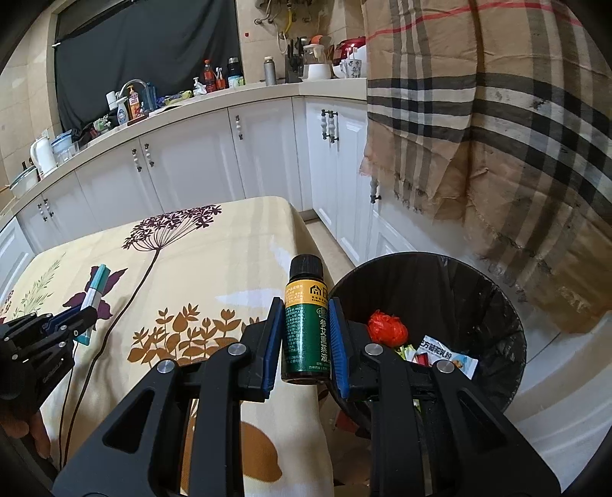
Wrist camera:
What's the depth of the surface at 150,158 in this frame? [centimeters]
About 85.3 cm
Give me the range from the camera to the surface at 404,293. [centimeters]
About 33.5 cm
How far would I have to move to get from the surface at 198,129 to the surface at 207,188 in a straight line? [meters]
About 0.302 m
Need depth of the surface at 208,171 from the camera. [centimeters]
About 100.7 cm
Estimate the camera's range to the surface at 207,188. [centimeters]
About 105.7 cm
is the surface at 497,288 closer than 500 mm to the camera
Yes
